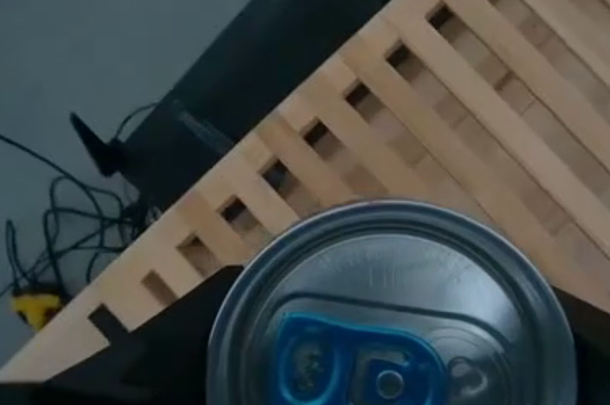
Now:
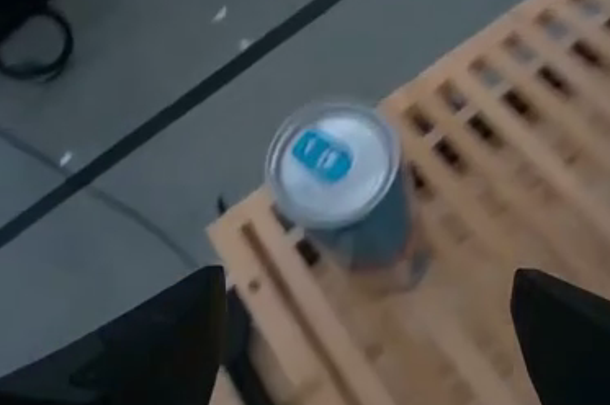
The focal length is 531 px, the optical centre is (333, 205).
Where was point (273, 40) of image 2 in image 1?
out of view
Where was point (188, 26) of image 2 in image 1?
out of view
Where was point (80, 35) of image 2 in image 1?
out of view
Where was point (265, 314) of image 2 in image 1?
hidden
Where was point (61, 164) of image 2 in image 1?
out of view
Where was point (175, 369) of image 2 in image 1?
on the gripper
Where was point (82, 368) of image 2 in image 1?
on the gripper
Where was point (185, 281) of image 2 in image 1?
on the gripper
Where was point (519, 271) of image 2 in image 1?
on the gripper
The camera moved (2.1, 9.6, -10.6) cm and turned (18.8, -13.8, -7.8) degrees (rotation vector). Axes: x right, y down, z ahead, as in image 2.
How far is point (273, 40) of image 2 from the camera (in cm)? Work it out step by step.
Same point in image 1: out of view, so can't triangulate
Depth by eye ≈ 172.5 cm
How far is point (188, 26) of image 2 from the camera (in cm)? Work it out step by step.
Same point in image 1: out of view, so can't triangulate
Depth by eye ≈ 185.1 cm
